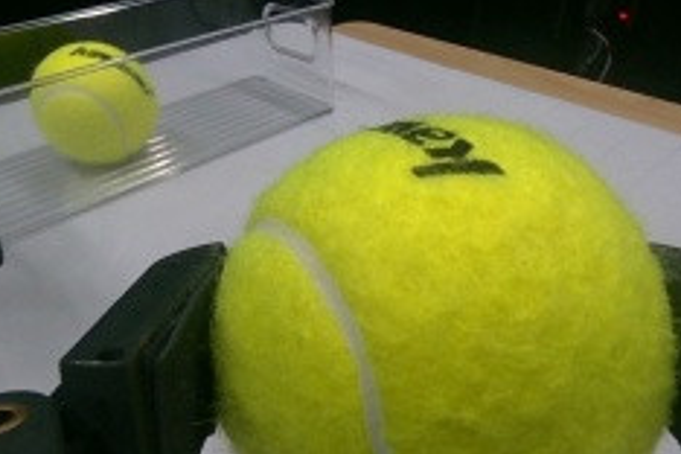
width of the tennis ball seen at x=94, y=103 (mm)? The tennis ball seen at x=94, y=103: about 56 millimetres.
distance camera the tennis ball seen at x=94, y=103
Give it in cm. 30.9 centimetres or so.
